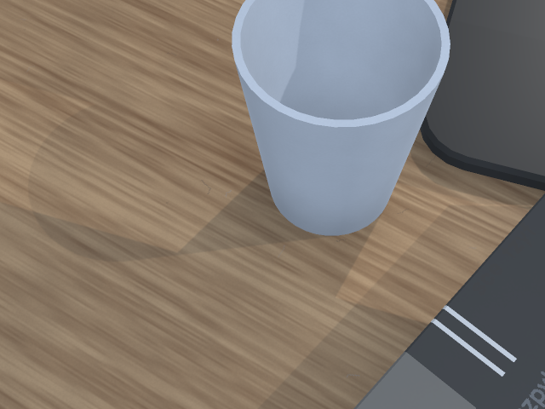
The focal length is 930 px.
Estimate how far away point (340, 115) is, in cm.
40.6
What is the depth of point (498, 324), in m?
0.304
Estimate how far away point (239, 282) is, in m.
0.383
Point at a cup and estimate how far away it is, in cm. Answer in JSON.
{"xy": [337, 83], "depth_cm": 39.0}
